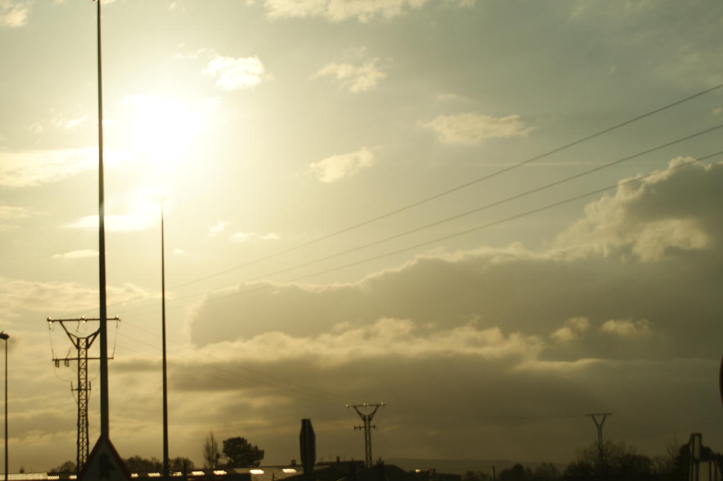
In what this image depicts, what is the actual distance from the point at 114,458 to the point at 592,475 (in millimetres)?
58764

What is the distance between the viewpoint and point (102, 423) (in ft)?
53.3

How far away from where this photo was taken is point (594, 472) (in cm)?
7078

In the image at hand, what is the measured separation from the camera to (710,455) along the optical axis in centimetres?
4486

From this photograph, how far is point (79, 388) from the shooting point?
58.4 m

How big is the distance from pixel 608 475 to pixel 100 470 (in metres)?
45.3

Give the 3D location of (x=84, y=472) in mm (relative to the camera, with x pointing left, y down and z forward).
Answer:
(4788, 4019, 13993)

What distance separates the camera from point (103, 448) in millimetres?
14188

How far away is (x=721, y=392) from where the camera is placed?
627 centimetres

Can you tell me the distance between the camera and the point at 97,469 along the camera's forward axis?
1401cm

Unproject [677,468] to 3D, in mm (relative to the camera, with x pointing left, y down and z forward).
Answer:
(-13415, 9690, 34213)

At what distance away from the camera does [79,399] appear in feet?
193

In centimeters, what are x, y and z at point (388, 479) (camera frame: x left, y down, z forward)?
(-268, 2366, 8011)

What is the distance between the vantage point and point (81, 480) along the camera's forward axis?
13965mm
